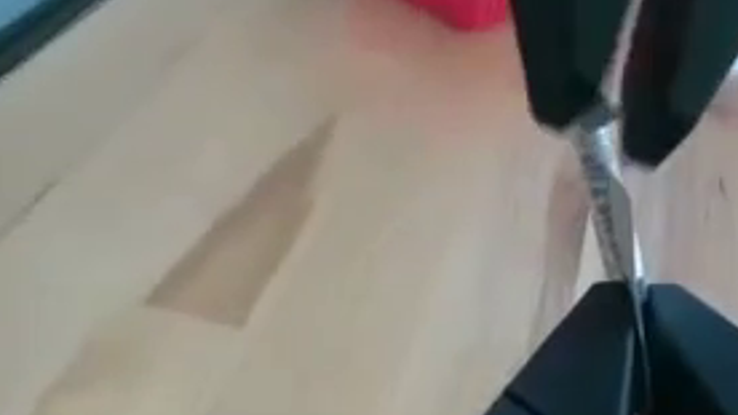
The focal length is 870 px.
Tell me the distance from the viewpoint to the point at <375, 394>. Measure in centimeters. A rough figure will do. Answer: 25
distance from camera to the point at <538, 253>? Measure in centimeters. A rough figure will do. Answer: 30
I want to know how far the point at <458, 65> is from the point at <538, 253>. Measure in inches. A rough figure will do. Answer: 5
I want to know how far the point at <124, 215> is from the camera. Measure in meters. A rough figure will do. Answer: 0.31
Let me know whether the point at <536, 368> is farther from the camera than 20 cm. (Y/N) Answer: N
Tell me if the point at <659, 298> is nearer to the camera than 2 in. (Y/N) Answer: N
